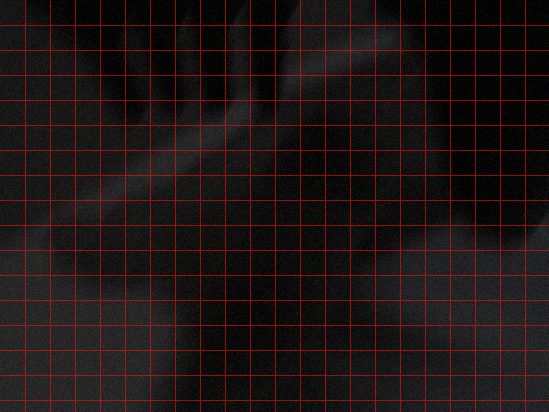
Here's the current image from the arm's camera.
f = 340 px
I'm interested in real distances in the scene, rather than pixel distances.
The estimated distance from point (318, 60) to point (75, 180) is 62.3 centimetres.
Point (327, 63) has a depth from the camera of 77.8 centimetres.
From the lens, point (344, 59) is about 76.2 centimetres away.
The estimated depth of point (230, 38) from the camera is 77.3 centimetres.
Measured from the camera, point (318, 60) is 84.6 centimetres away.
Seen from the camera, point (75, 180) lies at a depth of 64.0 centimetres.
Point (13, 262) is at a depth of 47.3 centimetres.
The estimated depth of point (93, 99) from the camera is 63.3 centimetres.
